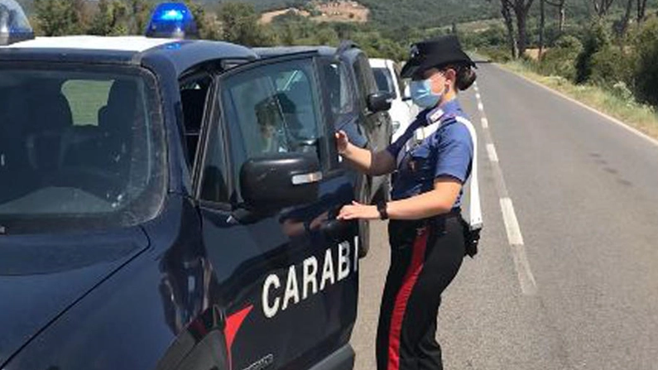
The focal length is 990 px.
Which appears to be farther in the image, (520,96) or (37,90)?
(520,96)

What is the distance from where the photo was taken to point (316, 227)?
4055 millimetres

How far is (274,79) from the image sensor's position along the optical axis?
4526mm

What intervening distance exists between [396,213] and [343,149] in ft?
2.66

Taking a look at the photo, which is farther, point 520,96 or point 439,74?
point 520,96

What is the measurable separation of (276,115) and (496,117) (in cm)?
2446

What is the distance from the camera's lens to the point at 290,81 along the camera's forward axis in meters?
4.79

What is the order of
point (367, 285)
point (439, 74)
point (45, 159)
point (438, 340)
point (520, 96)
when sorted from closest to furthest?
point (45, 159) → point (439, 74) → point (438, 340) → point (367, 285) → point (520, 96)

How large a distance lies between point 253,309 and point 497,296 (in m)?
4.82

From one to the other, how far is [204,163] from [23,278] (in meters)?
1.00

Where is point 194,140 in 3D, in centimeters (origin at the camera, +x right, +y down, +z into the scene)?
(-47, -16, 345)

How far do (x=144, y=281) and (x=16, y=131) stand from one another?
943mm

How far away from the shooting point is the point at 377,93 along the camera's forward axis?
32.9 feet

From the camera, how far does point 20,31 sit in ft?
12.6

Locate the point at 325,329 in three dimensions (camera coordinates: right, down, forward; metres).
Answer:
(-0.01, 0.60, 4.13)

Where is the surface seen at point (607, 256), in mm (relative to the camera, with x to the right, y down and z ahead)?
(2676, 687, 9634)

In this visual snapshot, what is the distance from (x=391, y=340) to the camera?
434 cm

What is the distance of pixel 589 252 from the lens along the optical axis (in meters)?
9.82

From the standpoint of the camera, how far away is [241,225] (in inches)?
134

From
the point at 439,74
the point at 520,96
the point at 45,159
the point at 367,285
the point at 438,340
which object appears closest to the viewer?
the point at 45,159

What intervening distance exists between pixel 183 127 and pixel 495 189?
36.8ft

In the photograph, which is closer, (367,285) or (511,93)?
(367,285)

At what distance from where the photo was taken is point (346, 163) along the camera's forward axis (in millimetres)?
4857
